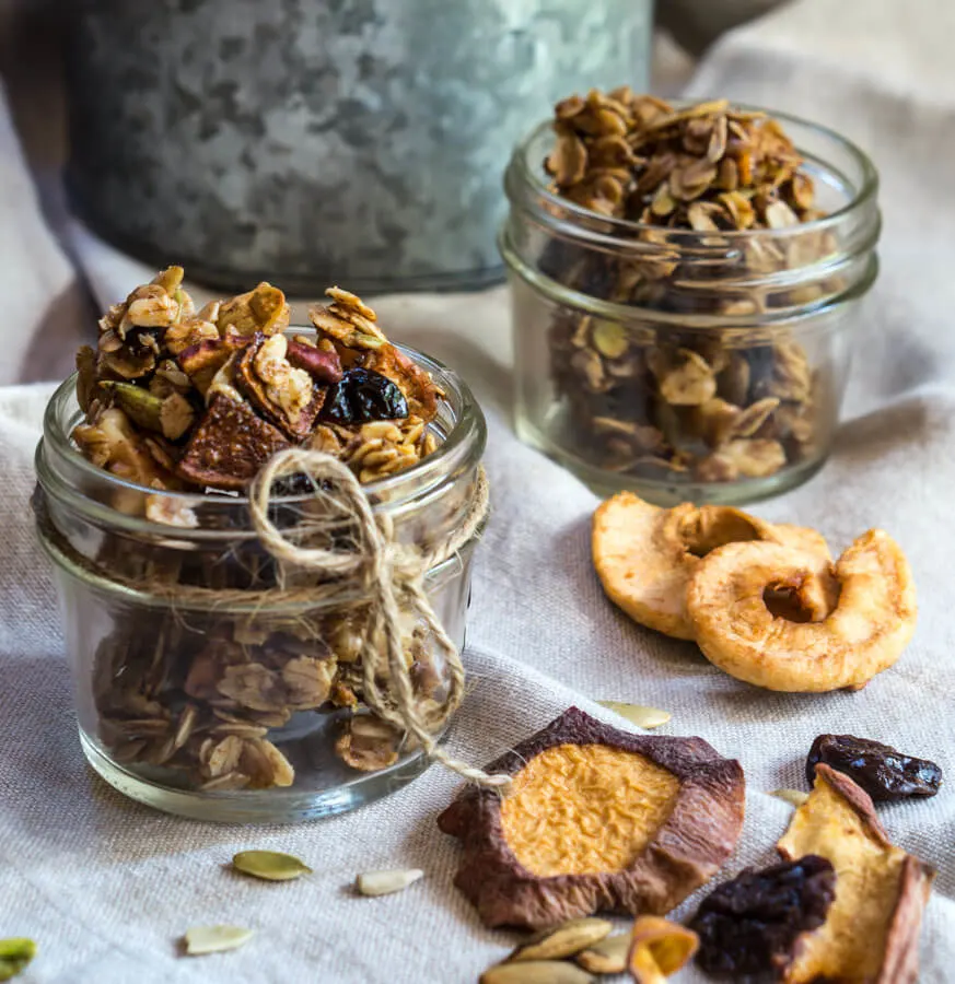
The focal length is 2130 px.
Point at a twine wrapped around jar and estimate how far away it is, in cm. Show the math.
Location: (345, 580)
Edge pixels: (36, 491), (509, 780)
Apparent size = sqrt((509 - 36)^2 + (780 - 491)^2) = 554 px
Physical size ≈ 8.4 cm
Distance = focal length * physical size / apparent size = 2130 * 8.4 / 554 = 32.3 cm
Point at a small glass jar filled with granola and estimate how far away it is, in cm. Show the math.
Location: (261, 552)
Edge pixels: (240, 299), (279, 819)
Apparent size = sqrt((279 - 240)^2 + (819 - 299)^2) = 521 px
Physical size ≈ 8.2 cm
Distance = focal length * physical size / apparent size = 2130 * 8.2 / 521 = 33.5 cm
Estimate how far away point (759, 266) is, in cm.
43.3
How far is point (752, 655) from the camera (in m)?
0.374
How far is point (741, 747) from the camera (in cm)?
37.1
